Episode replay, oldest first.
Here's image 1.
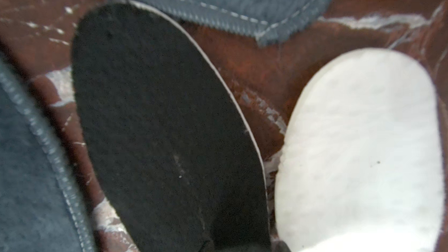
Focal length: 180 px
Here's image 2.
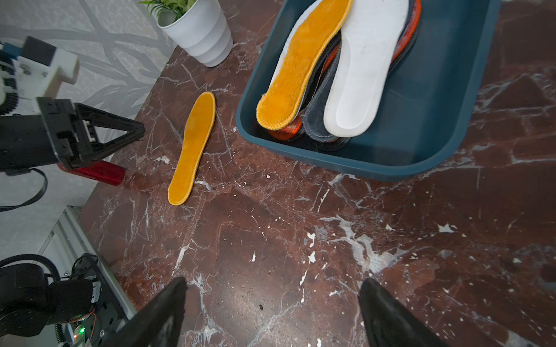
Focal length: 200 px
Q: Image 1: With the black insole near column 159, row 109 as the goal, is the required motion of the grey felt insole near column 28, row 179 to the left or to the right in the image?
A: Right.
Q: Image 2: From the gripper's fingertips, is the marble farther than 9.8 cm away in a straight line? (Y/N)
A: Y.
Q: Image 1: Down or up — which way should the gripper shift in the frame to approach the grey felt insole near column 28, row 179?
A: Up.
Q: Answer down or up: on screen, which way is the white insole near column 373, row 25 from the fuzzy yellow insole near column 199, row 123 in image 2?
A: Up.
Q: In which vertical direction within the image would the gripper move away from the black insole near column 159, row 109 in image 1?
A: Down.
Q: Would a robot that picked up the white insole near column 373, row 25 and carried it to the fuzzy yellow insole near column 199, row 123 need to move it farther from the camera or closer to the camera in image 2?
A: Farther.
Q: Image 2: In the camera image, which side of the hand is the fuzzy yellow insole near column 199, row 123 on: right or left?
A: Left.
